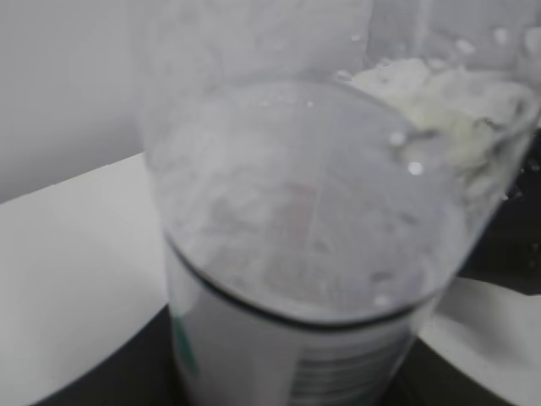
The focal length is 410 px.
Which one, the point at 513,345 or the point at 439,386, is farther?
the point at 513,345

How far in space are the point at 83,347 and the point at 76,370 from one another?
0.014 meters

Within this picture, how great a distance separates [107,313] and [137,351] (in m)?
0.182

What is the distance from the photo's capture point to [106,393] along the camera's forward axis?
6.7 cm

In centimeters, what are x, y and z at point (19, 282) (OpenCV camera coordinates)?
(-15.5, 5.5, 25.5)

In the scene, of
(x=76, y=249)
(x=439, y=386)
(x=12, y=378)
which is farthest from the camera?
(x=76, y=249)

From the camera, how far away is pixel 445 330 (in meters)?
0.267

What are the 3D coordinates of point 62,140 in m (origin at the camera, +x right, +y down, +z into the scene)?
(-0.192, -0.046, 0.380)

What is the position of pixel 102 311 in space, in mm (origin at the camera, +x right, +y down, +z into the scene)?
(-99, 70, 244)

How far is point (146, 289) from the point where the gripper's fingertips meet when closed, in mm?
164

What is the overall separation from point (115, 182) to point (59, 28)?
5.10 inches

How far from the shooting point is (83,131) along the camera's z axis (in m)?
0.392

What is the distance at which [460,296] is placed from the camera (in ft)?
0.959

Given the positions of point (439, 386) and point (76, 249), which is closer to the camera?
point (439, 386)

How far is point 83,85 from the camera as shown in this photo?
37.2 centimetres

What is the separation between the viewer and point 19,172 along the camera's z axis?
0.363 meters

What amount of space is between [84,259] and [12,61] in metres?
0.169

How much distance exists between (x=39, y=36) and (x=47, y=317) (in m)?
0.219

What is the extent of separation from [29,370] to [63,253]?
0.087 metres

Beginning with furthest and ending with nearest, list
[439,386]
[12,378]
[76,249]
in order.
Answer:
[76,249] → [12,378] → [439,386]

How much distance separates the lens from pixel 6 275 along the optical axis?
25.9 cm

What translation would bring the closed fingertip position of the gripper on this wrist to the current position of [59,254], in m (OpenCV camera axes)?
(-0.145, 0.009, 0.159)

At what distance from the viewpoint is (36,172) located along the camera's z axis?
376 millimetres

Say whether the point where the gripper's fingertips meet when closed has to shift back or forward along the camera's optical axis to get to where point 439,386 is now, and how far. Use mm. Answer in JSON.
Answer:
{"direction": "back", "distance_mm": 49}

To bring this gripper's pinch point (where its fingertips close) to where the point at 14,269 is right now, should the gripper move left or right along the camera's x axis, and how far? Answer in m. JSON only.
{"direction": "left", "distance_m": 0.165}

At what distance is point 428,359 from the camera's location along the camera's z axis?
0.262 ft

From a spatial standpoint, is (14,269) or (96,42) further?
(96,42)
